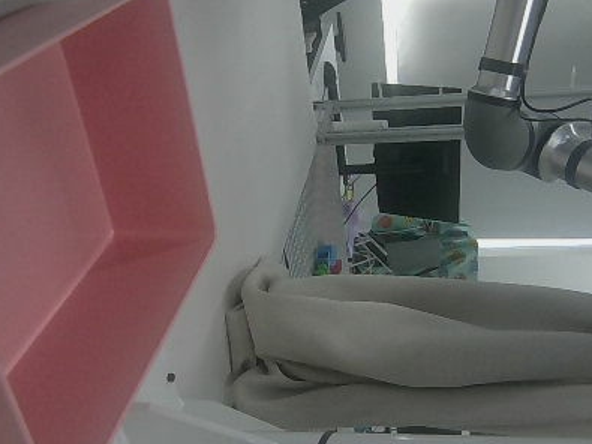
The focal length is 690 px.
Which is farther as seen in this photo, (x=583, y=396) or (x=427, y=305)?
(x=427, y=305)

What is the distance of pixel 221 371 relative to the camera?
3.205 ft

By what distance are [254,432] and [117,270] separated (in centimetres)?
20.5

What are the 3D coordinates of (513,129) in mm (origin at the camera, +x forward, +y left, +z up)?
(1201, -381, 162)

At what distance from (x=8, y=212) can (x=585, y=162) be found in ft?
3.229

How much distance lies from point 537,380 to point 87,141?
70.1 centimetres

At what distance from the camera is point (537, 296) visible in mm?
1022

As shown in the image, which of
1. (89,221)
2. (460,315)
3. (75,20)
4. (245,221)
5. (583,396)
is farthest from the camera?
(245,221)

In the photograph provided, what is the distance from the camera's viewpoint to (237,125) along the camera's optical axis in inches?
43.12

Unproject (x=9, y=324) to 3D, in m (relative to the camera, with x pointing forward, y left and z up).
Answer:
(0.506, 0.206, -0.074)

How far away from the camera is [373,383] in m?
1.009

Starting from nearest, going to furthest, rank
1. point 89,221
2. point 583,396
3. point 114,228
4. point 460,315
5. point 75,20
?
point 75,20 < point 89,221 < point 114,228 < point 583,396 < point 460,315

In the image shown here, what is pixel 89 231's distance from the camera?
2.041ft

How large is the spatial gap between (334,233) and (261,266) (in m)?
0.930

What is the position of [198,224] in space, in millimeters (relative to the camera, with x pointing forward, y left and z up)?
(650, 91, -2)

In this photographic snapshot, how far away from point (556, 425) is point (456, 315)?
20.4 cm

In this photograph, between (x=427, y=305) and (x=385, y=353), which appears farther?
(x=427, y=305)

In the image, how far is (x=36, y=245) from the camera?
0.543 m

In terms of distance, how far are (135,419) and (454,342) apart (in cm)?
49.2

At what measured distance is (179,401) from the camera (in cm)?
77.8

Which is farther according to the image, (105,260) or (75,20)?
(105,260)

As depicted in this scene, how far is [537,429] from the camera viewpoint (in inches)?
38.06

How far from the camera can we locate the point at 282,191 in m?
1.392
